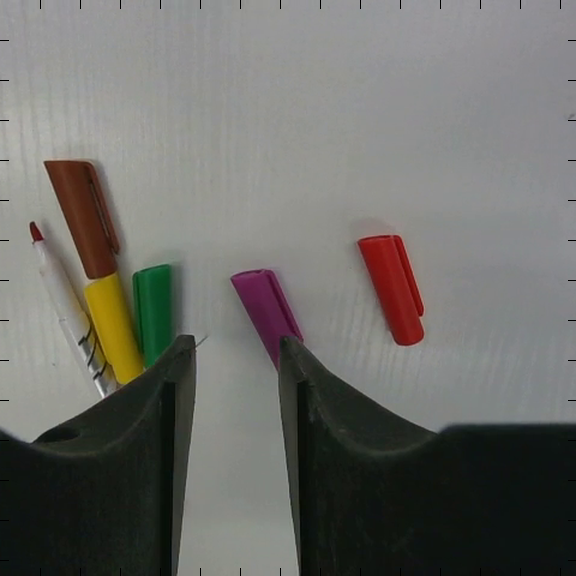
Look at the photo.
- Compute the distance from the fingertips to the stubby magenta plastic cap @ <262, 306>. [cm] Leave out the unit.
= 2.1
